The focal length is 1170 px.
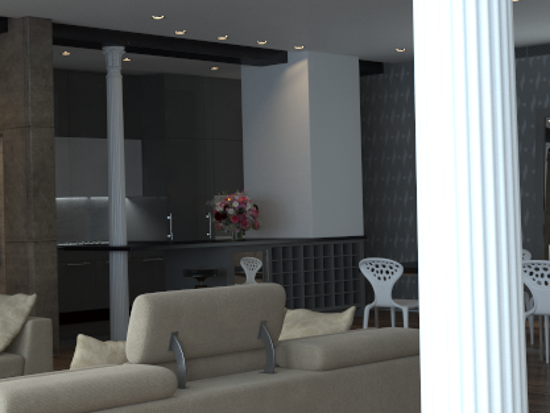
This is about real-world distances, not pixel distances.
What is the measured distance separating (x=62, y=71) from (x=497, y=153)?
12.2 metres

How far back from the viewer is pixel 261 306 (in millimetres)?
4706

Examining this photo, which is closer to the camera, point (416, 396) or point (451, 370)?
point (451, 370)

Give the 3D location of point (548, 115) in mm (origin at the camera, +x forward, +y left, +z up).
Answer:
(13123, -2937, 991)

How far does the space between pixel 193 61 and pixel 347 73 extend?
177 centimetres

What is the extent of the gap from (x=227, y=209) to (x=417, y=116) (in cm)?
1031

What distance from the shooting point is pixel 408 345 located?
518cm

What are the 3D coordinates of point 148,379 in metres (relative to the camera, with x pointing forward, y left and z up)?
(4.01, 0.44, -0.59)

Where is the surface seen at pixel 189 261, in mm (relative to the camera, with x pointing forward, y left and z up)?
(12312, 906, -583)

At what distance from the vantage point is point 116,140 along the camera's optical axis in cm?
1137

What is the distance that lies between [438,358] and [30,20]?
8.58m

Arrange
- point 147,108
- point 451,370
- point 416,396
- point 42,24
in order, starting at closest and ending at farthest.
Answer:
point 451,370 → point 416,396 → point 42,24 → point 147,108

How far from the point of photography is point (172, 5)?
985 cm

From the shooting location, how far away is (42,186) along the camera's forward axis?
10.1 meters

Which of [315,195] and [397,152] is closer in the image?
[315,195]

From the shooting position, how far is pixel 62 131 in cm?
1371

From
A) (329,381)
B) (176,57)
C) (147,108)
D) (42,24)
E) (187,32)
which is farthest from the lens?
(147,108)

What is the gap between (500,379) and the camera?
78.9 inches

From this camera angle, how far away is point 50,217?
33.4ft

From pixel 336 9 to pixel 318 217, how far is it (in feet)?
10.6

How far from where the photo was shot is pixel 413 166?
46.9 feet

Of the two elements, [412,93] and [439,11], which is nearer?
[439,11]

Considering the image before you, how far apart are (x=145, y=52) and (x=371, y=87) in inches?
148
